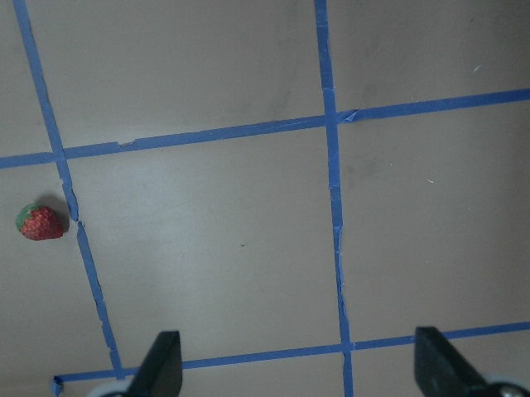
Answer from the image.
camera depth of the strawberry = 33 cm.
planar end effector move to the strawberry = Left 21 cm, up 2 cm.
